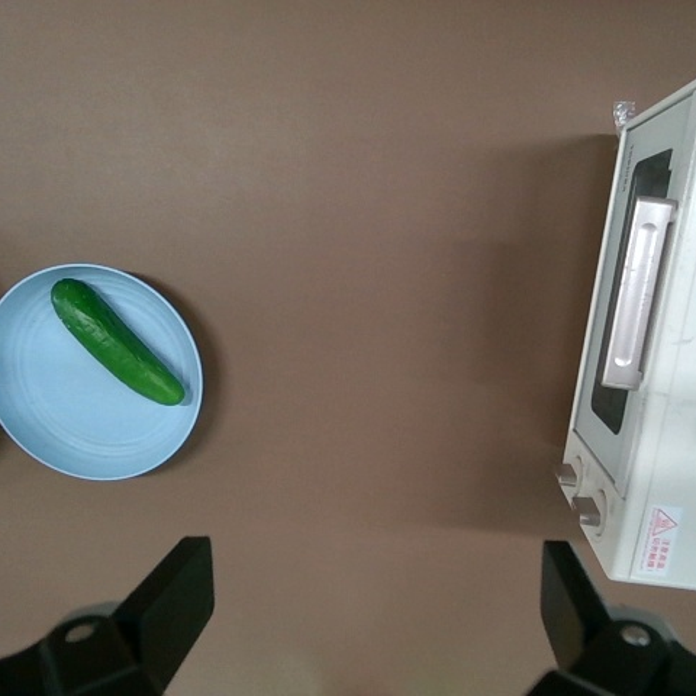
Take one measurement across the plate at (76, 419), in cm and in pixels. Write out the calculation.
True size ≈ 22.4 cm
Opposite edges: (92, 264), (92, 479)
Size in the image = 479 - 264 = 215 px
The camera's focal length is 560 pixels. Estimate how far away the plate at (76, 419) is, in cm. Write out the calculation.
Distance from the camera = focal length * true size / size in the image = 560 * 22.4 / 215 = 58.3 cm
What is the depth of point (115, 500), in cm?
61.1
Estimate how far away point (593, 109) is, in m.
0.547
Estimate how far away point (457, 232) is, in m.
0.566
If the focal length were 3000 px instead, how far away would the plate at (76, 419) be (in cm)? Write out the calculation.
Distance from the camera = focal length * true size / size in the image = 3000 * 22.4 / 215 = 312.6 cm
